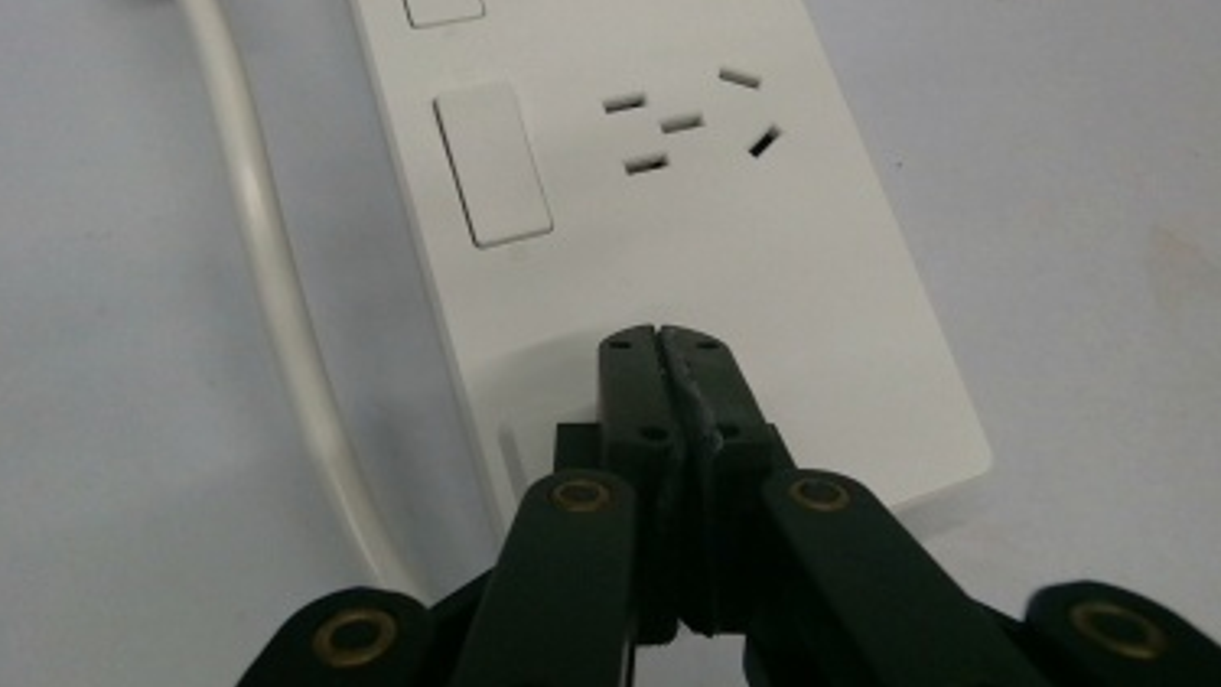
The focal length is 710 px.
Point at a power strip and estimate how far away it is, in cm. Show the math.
Position in the image: (734, 255)
Edge pixels: (434, 300), (877, 180)
Size in pixels = √((877 - 434)² + (300 - 180)²) = 459 px
Actual size ≈ 8.3 cm
Distance from the camera = focal length · actual size / size in pixels = 710 · 8.3 / 459 = 12.8 cm
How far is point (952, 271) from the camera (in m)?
0.157
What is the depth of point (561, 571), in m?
0.063
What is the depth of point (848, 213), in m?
0.128
